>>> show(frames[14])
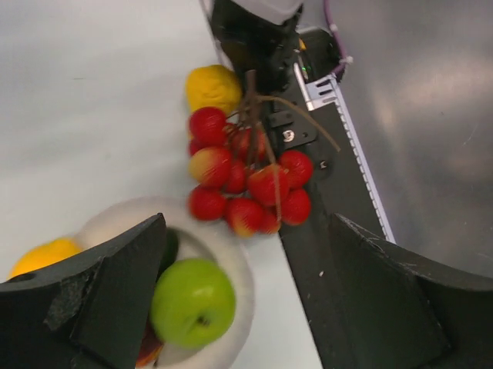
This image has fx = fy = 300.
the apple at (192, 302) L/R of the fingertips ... left
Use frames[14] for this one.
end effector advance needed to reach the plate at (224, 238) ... 7.9 cm
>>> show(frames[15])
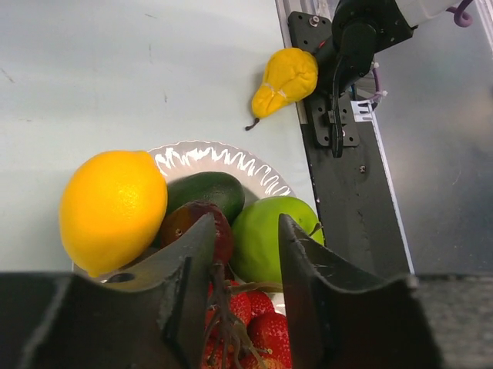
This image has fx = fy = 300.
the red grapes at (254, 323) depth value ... 20.2 cm
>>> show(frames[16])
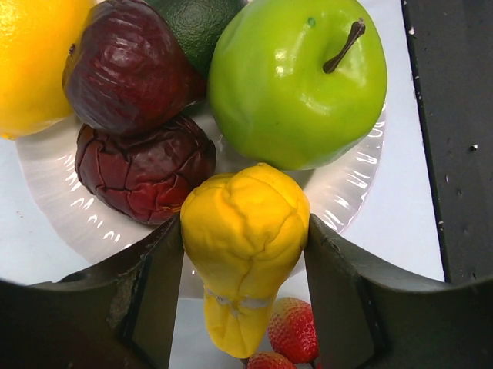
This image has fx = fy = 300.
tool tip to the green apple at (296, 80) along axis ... 1.8 cm
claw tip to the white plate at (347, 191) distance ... 6.1 cm
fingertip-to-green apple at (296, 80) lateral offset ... right: 1.9 cm
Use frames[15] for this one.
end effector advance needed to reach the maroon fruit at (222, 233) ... 2.2 cm
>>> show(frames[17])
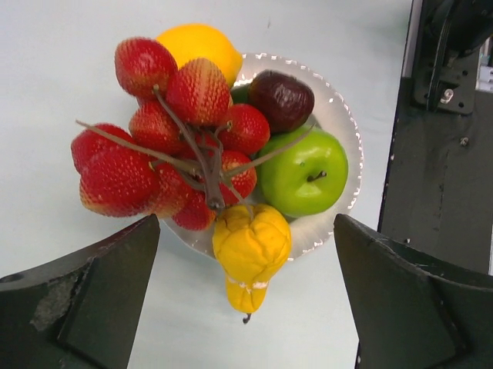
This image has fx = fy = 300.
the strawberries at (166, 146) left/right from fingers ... left: 4.4 cm
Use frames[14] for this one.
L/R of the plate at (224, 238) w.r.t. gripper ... left
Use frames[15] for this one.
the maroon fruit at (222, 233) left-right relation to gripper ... left
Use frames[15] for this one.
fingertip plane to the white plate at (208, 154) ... 12.2 cm
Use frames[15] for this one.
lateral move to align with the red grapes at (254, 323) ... right: 0.5 cm
